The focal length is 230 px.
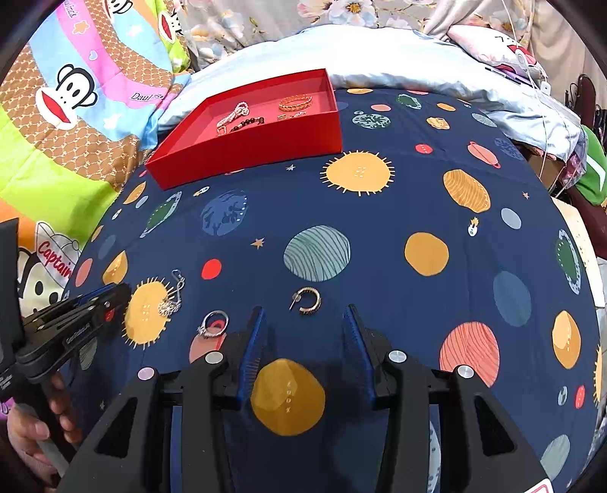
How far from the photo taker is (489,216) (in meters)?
0.16

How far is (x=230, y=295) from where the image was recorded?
166 mm

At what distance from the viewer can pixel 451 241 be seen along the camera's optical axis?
0.15 m

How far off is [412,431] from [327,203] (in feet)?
0.58

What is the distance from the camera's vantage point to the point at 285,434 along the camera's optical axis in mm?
107

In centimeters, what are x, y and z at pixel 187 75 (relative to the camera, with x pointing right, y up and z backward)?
(-43.4, 66.7, -60.1)

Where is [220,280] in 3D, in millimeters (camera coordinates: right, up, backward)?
(-66, -19, -174)

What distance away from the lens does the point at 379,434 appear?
0.319ft

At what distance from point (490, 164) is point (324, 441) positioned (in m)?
0.30

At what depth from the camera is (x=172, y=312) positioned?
0.17 m

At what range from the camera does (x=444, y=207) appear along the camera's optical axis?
170 millimetres

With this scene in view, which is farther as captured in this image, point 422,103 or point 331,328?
point 422,103

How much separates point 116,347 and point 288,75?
1.540 ft

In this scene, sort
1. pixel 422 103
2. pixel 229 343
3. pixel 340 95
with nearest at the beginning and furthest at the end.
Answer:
pixel 229 343 → pixel 422 103 → pixel 340 95

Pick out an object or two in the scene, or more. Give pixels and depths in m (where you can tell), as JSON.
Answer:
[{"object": "pale blue pillow", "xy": [379, 49]}, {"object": "silver dangle earring", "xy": [172, 295], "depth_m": 0.175}, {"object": "silver ring", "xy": [213, 324]}, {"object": "red tray", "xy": [242, 151], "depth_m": 0.228}]

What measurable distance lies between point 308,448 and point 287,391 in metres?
0.04

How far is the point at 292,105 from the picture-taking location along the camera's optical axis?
0.32m

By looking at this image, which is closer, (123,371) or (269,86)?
(123,371)
